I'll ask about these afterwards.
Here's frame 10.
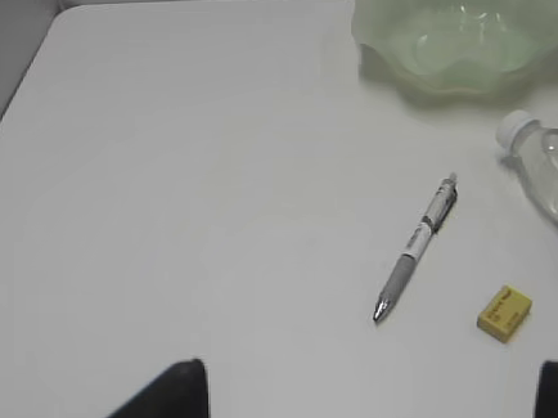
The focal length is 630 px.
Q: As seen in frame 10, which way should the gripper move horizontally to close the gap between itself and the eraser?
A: right
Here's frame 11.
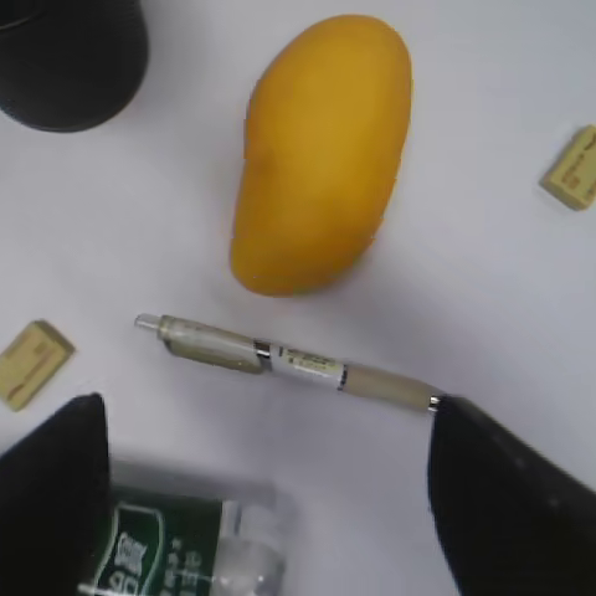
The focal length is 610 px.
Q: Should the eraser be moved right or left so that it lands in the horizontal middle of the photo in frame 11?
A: right
